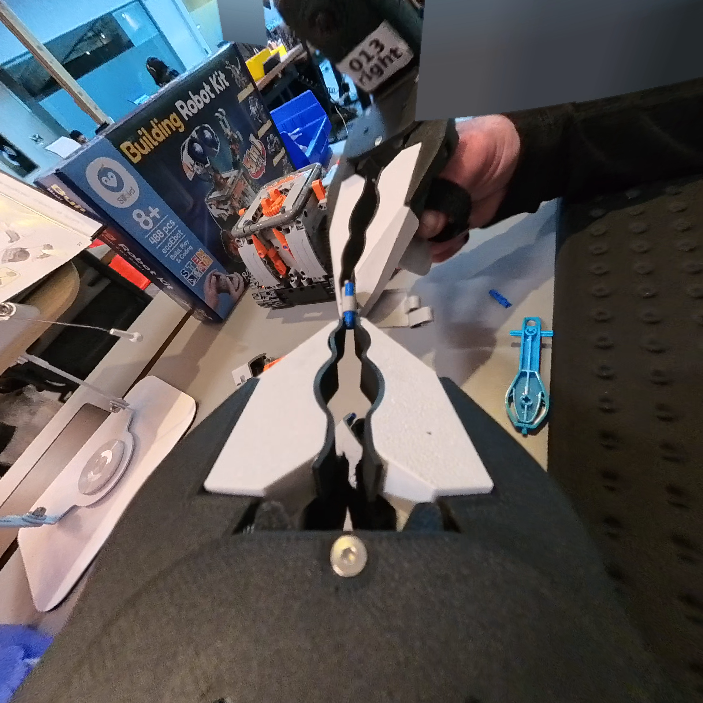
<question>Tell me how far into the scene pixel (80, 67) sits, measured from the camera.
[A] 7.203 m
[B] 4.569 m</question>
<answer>[B]</answer>
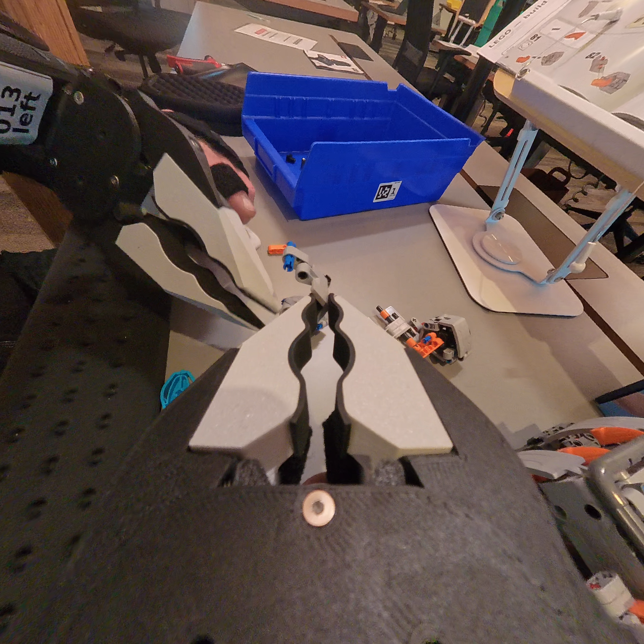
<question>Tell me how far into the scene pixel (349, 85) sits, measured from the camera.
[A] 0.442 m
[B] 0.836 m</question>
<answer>[A]</answer>
